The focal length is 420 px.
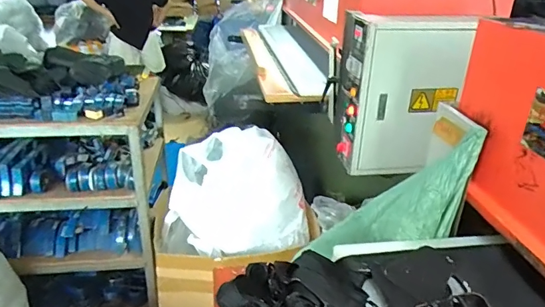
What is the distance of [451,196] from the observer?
0.83 m

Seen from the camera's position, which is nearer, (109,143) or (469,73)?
(469,73)

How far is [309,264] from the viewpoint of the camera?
68.4 centimetres

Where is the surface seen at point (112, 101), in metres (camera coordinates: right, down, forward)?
(-0.565, -0.184, 1.500)

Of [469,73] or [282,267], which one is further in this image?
[469,73]

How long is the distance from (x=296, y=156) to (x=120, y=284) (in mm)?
1036

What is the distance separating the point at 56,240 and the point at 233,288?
1.32 metres

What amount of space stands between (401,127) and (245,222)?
645mm

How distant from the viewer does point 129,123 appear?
1417 mm

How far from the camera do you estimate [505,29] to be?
746 millimetres

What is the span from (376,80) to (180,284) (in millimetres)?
999

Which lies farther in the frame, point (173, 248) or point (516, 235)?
point (173, 248)

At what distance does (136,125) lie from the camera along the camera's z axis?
1.44 metres

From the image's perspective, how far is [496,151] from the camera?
2.633ft

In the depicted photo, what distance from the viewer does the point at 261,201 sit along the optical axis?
1.57 metres

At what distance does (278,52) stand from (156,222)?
120.0 cm

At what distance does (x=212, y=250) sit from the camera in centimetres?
150.7

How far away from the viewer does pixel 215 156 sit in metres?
1.72

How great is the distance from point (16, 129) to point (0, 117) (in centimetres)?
7.6

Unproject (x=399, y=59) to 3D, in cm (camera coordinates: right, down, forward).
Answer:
(37.4, -27.6, 123.9)

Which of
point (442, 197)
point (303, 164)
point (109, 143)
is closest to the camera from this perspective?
point (442, 197)

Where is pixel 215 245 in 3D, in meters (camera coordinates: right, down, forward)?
(-0.206, 0.332, 1.517)

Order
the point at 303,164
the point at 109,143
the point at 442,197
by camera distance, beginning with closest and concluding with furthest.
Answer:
the point at 442,197 < the point at 109,143 < the point at 303,164
